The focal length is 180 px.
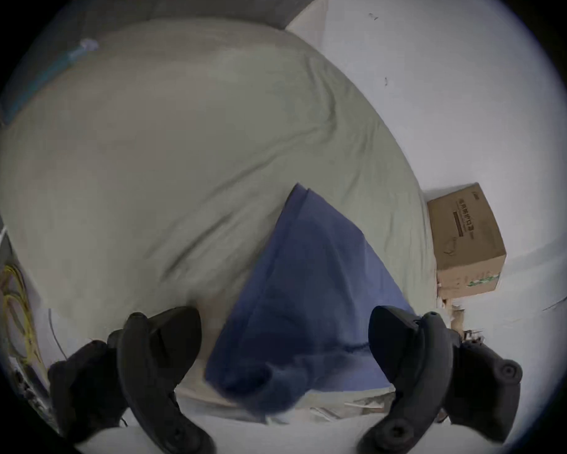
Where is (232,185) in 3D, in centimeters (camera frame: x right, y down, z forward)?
(-4.0, -3.3, 13.2)

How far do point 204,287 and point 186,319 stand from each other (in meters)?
0.029

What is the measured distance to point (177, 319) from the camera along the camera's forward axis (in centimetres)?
6.5

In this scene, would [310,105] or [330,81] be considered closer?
[310,105]

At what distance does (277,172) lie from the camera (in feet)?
0.540

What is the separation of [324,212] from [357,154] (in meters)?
0.203

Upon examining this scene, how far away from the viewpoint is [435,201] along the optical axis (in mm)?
1008

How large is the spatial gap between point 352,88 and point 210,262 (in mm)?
863

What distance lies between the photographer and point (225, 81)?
0.159 meters

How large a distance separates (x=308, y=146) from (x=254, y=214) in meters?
0.131

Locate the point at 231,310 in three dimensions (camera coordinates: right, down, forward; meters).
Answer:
(-0.035, 0.055, 0.105)

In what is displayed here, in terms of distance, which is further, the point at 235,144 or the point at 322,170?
the point at 322,170

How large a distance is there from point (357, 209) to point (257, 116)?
18.0 centimetres

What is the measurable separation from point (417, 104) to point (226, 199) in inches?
45.14

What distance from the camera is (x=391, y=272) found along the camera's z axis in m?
0.273

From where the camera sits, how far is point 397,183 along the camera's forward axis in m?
0.460

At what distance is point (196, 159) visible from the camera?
119 millimetres

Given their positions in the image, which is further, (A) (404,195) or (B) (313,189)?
(A) (404,195)

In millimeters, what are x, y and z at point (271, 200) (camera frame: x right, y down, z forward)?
(-10, -23, 151)

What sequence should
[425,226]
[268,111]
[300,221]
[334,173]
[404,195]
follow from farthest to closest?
[425,226]
[404,195]
[334,173]
[268,111]
[300,221]

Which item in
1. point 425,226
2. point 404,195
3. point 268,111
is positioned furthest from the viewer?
point 425,226

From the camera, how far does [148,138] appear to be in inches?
3.83

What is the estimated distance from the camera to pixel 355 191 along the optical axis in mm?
252
